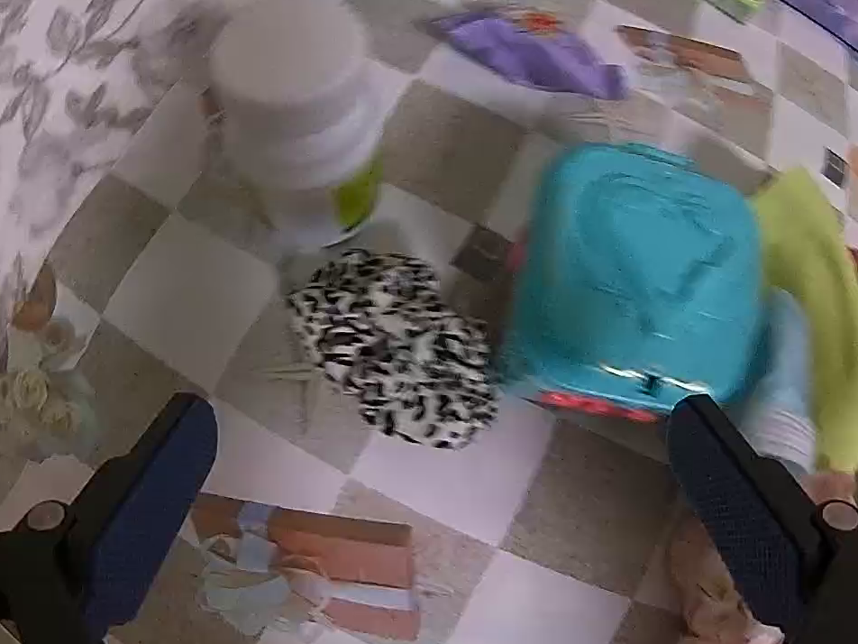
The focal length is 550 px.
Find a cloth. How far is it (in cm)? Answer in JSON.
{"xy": [373, 321], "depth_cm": 19.7}
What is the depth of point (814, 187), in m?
0.218
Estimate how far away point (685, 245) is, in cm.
16.0
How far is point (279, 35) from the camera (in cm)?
16.2
